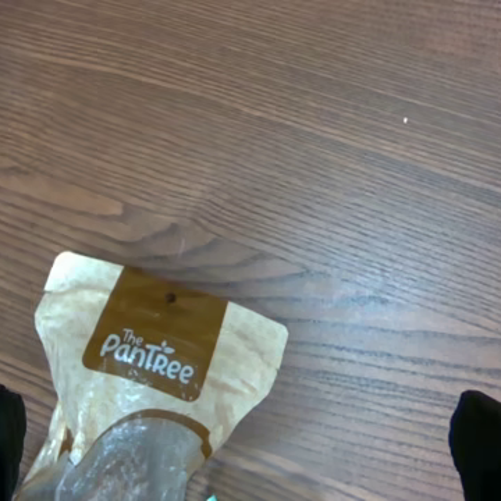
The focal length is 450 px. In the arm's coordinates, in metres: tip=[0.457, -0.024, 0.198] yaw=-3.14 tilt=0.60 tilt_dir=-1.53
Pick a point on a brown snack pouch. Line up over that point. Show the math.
Brown snack pouch: pixel (164, 355)
Where the gripper would land: (238, 351)
Offset right in the picture ≈ -0.041 m
Offset up in the picture ≈ -0.002 m
Picture right, in the arm's axes = (cos(yaw), sin(yaw)) = (cos(-3.14), sin(-3.14)) = (-1.000, -0.002)
Picture up, in the arm's axes = (-sin(yaw), cos(yaw)) = (0.002, -1.000)
Move = offset right × picture right + offset up × picture up = -0.041 × (-1.000, -0.002) + (-0.002) × (0.002, -1.000) = (0.041, 0.002) m
Target = tip + move = (0.457, -0.024) + (0.041, 0.002) = (0.498, -0.022) m
Distance to move = √(0.041² + 0.002²) = 0.041 m
Lined up already (within 0.02 m)? 0.041 ≥ 0.02, so no
